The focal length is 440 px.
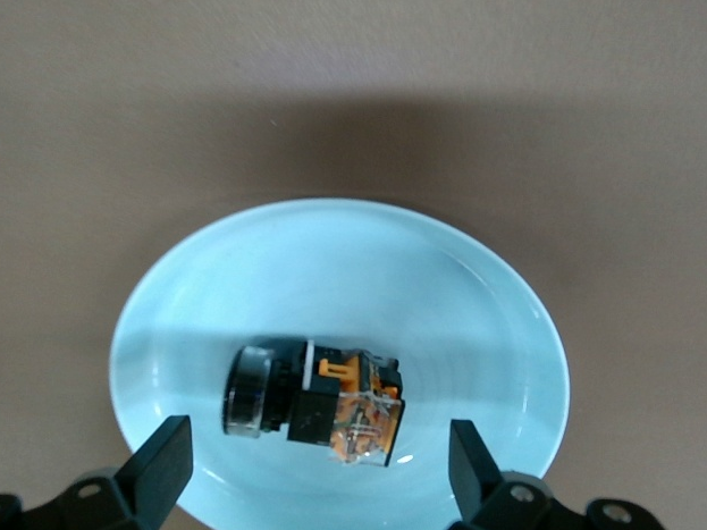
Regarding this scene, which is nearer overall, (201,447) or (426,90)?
(426,90)

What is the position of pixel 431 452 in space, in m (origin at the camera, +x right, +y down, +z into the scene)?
(0.037, 0.090, 0.208)

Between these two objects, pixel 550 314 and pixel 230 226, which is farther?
pixel 550 314

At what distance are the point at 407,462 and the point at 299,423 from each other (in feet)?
0.24

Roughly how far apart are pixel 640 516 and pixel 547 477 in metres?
0.13

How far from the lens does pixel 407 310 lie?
0.18m

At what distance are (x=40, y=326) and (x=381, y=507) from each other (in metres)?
0.18

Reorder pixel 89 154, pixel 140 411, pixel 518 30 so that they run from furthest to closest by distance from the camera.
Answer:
pixel 140 411 > pixel 89 154 > pixel 518 30

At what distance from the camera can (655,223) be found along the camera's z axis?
0.16 m

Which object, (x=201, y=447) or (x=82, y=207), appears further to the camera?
(x=201, y=447)

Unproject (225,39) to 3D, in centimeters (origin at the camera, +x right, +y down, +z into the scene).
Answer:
(-4.2, -7.4, 14.4)

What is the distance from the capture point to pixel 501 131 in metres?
0.15

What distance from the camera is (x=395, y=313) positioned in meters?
0.18

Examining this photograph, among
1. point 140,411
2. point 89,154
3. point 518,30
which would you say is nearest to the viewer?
point 518,30

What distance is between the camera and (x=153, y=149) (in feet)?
0.52

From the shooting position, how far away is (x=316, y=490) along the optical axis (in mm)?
222

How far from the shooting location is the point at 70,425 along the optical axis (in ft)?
0.70

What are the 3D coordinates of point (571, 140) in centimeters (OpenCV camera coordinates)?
(7.6, -4.4, 15.3)

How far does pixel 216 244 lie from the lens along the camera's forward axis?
16.3 centimetres

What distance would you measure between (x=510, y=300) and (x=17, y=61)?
0.19 m

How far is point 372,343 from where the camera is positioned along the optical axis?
188 mm

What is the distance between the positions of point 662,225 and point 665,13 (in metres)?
0.07

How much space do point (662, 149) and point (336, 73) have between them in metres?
0.12
